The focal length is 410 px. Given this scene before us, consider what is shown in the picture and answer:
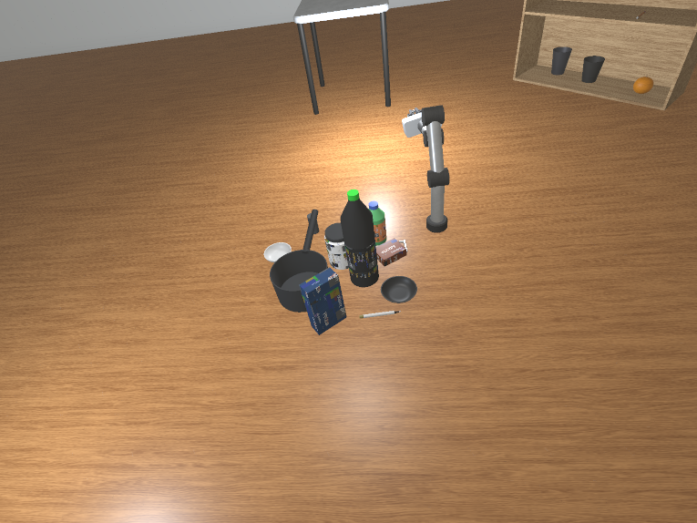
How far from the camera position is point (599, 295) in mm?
1113

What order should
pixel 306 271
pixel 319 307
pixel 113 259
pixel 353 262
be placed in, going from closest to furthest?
pixel 319 307 → pixel 353 262 → pixel 306 271 → pixel 113 259

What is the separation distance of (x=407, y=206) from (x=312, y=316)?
62.3 centimetres

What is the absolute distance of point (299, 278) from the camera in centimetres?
129.9

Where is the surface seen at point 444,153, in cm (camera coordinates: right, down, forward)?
(40.1, -45.3, 173.8)

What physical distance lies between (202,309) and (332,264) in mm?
420

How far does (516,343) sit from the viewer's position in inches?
40.84

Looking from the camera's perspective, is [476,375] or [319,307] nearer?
[476,375]

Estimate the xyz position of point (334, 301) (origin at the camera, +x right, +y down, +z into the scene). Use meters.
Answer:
(-0.037, 0.105, 1.095)

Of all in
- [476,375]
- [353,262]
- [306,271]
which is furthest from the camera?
[306,271]

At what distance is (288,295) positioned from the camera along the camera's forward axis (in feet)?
3.787

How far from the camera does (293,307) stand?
119.0 cm

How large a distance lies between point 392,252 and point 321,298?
1.108 feet

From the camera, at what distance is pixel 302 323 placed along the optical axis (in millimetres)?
1169

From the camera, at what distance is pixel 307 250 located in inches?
49.31

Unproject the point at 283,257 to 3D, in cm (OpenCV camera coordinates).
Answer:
(-19.6, -1.2, 124.9)

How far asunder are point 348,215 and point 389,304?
0.946ft

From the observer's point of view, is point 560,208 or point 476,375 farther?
point 560,208

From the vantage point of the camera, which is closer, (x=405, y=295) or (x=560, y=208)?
(x=405, y=295)

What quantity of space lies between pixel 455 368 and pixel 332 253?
493 mm

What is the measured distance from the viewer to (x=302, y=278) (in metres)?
1.297

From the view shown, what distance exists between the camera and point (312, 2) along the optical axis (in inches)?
80.51

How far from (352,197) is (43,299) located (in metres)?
1.130
